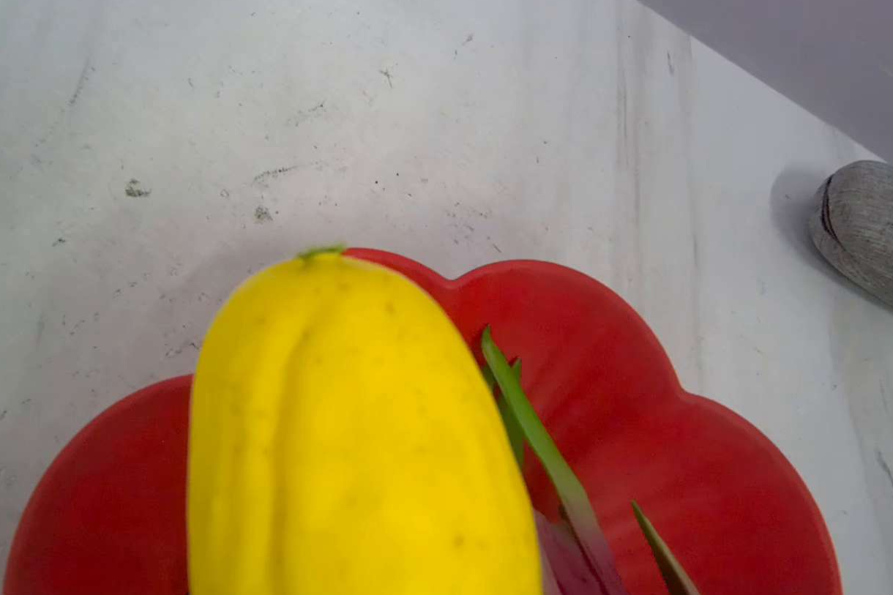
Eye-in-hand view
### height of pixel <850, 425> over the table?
Measured up from the table, pixel <850, 425> is at 0.000 m.

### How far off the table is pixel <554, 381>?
Measured up from the table, pixel <554, 381> is at 0.027 m.

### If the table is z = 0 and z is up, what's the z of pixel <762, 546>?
Relative to the table, the height of pixel <762, 546> is 0.043 m.

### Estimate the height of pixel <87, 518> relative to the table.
Measured up from the table, pixel <87, 518> is at 0.042 m.

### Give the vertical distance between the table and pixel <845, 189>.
Pixel <845, 189> is 0.028 m above the table.

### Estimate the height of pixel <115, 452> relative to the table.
Relative to the table, the height of pixel <115, 452> is 0.047 m.

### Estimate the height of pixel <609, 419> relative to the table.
Pixel <609, 419> is 0.032 m above the table.

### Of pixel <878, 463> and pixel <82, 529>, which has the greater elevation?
The one that's higher is pixel <82, 529>.

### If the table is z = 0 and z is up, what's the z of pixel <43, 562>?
Pixel <43, 562> is 0.048 m above the table.

